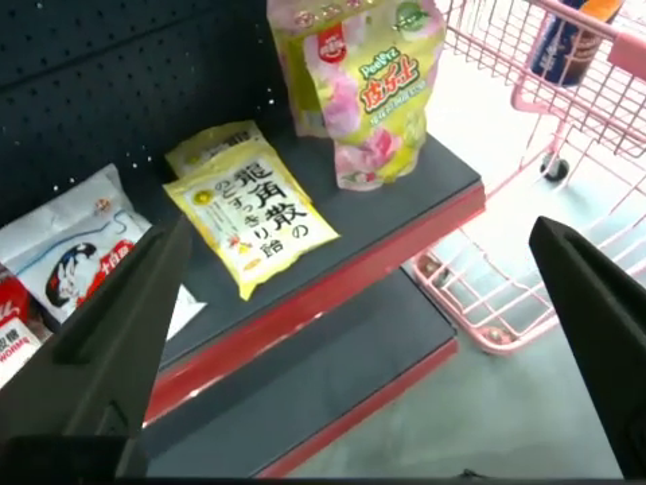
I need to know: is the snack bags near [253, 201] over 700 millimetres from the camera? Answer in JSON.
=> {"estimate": false}
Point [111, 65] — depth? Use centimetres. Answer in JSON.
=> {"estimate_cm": 51.8}
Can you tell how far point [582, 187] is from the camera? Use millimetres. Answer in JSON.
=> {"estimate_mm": 1165}
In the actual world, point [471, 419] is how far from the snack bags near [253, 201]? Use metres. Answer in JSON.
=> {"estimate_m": 0.664}
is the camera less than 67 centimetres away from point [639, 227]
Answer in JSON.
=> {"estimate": false}
